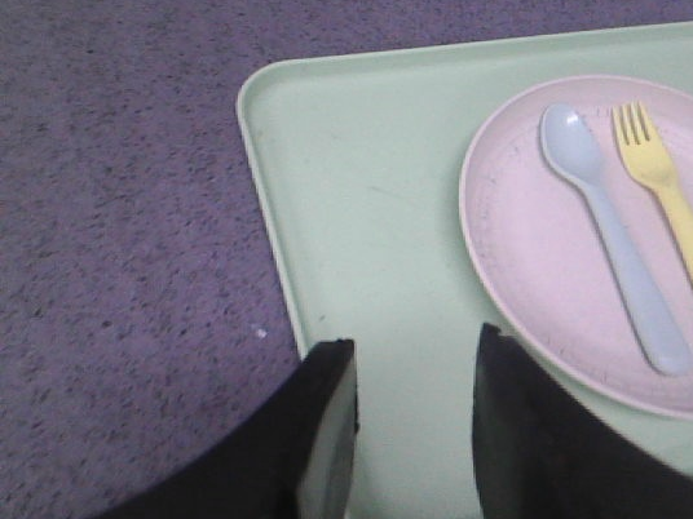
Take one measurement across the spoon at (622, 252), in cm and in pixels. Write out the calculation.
Real size ≈ 15.6 cm
Edge pixels: (549, 108), (684, 372)
Apparent size = √((684 - 549)² + (372 - 108)²) = 297 px
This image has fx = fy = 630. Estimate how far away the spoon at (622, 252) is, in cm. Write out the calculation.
Distance = focal length × real size / apparent size = 630 × 15.6 / 297 = 33.1 cm
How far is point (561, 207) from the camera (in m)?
0.338
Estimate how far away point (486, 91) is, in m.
0.377
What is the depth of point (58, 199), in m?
0.296
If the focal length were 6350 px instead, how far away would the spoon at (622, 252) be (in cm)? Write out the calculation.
Distance = focal length × real size / apparent size = 6350 × 15.6 / 297 = 333.5 cm
